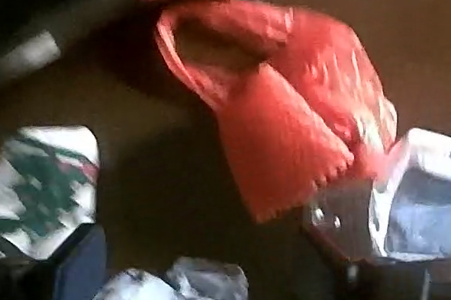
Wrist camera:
Q1. What distance separates the red plastic bag from the camera? [centimeters] A rough figure will do.
A1. 37 centimetres

Q2. Give me the width of the red plastic bag, please. [centimeters] A rough figure will do.
A2. 12 centimetres

